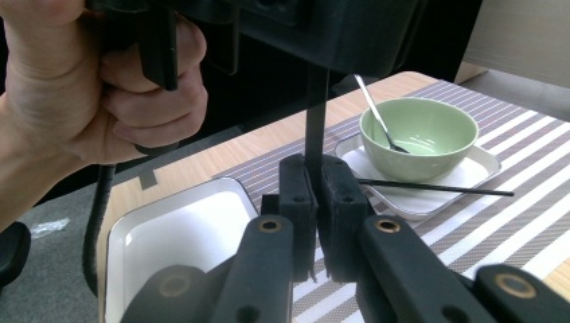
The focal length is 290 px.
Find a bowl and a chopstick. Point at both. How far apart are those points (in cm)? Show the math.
Bowl: at (434, 131), depth ≈ 35.7 cm
Chopstick: at (367, 182), depth ≈ 32.5 cm
Difference in the image plane ≈ 11.0 cm
Depth difference = 35.7 - 32.5 = 3.2 cm
Total distance = √(difference in the image plane² + depth difference²) = √(11.0² + 3.2²) = 11.5 cm
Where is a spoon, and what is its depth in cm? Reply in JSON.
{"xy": [377, 116], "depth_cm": 35.5}
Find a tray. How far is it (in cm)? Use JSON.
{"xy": [184, 229], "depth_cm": 32.4}
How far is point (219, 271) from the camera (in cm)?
6.4
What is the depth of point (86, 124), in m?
0.145
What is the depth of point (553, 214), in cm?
28.8
